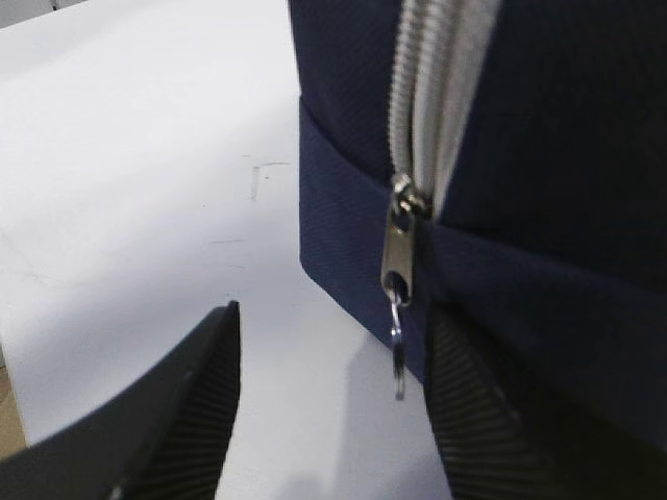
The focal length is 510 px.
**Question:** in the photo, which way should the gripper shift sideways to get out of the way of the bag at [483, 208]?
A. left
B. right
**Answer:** A.

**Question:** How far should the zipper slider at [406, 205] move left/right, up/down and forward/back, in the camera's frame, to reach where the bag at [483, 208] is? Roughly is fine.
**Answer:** Right 12 mm, then down 1 mm, then back 15 mm.

